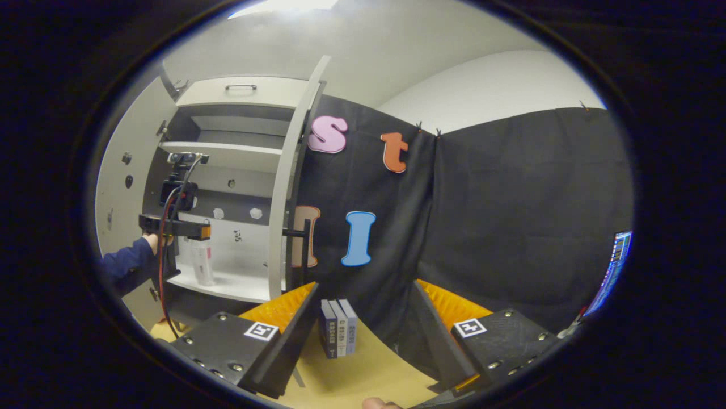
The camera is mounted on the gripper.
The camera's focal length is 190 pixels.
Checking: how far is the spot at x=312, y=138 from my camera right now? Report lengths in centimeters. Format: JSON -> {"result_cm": 75.3}
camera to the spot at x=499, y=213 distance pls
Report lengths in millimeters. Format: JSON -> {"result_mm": 606}
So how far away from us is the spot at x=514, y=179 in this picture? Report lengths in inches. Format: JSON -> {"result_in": 21.8}
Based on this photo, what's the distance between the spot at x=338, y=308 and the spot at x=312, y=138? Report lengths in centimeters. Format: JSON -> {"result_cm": 81.5}
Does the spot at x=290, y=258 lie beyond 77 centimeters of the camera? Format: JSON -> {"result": false}
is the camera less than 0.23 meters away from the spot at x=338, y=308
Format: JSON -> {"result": false}
